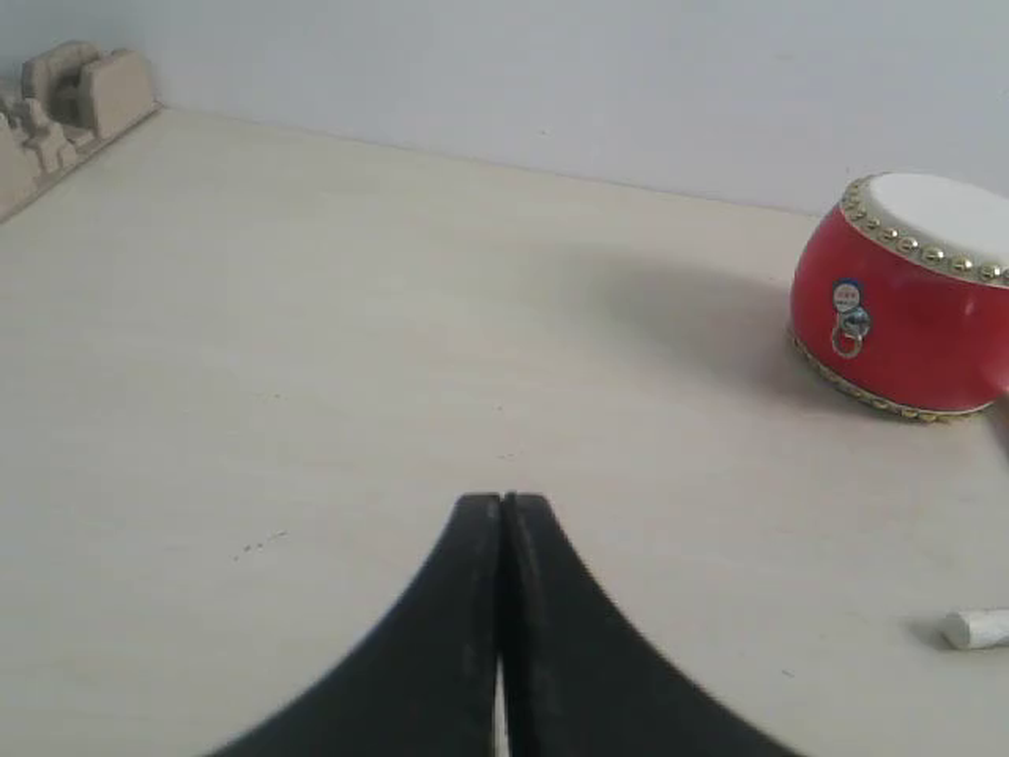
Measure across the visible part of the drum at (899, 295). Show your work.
True span ~ 13.9 cm
Endpoints: (899, 174), (899, 413)
Apparent span = 413 - 174 = 239 px
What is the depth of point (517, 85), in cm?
61.9
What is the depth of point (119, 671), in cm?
27.0
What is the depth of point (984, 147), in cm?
60.8
